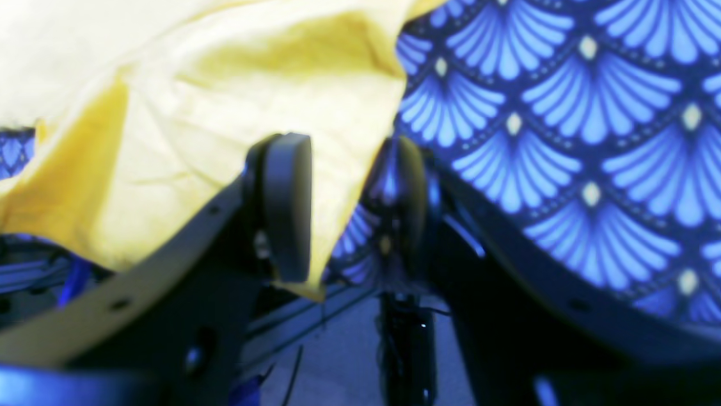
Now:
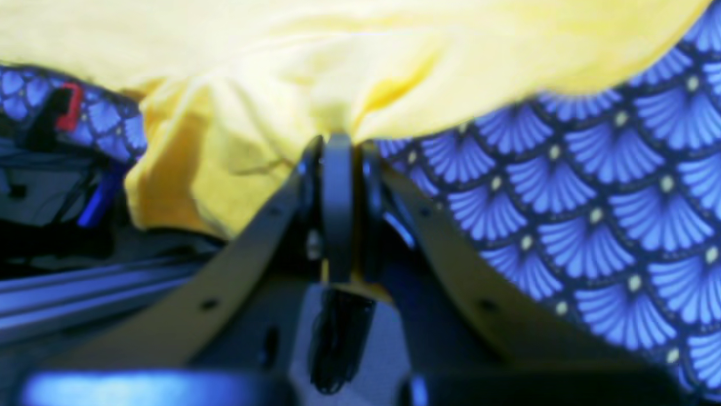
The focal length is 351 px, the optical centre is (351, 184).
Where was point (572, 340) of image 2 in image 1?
on the gripper
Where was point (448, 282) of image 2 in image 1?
on the gripper
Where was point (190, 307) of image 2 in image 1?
on the gripper
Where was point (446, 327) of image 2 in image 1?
on the gripper
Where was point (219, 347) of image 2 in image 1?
on the gripper
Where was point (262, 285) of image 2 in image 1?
on the gripper
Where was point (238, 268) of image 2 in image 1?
on the gripper
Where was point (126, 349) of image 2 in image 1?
on the gripper
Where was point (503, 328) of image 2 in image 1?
on the gripper
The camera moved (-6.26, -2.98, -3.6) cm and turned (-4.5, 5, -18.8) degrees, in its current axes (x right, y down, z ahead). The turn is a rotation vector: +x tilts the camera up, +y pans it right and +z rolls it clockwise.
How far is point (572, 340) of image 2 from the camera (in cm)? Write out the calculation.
Match in image 1: it moves with the camera, so can't triangulate
Depth ≈ 5.1 cm
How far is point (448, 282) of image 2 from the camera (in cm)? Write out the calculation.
Match in image 1: it moves with the camera, so can't triangulate
Depth ≈ 6.3 cm
